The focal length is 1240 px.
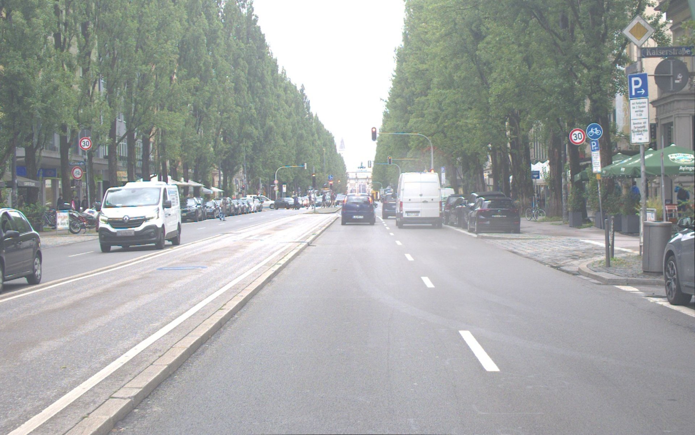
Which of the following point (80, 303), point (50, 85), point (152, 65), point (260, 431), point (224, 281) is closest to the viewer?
point (260, 431)

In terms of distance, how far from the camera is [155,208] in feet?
121

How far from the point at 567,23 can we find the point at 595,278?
133 ft

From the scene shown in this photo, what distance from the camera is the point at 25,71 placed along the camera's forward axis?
54851 mm

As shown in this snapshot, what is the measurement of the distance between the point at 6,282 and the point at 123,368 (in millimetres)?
10613

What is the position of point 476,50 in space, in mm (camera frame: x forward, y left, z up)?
(72565, -7714, 9438)

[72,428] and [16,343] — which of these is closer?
[72,428]

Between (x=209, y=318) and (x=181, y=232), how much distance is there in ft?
78.9

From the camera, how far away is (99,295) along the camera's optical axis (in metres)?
17.5

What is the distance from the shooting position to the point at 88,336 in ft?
40.9

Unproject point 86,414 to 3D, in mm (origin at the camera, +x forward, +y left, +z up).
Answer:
(8086, 1688, -1301)

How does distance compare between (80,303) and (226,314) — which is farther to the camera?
(80,303)

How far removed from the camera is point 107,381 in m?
9.44

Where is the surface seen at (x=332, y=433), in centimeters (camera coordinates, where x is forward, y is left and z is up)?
(794, 8, -140)

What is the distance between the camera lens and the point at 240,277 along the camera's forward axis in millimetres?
20845

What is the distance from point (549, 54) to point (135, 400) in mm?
43547

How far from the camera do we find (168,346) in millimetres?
11640

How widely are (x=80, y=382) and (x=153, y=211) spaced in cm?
2741

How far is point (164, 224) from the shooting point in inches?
1443

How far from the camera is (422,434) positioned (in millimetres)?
7932

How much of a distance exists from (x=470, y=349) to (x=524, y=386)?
210 centimetres

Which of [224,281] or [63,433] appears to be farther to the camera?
[224,281]

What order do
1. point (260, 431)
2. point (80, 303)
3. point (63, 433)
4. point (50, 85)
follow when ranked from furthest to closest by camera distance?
1. point (50, 85)
2. point (80, 303)
3. point (260, 431)
4. point (63, 433)
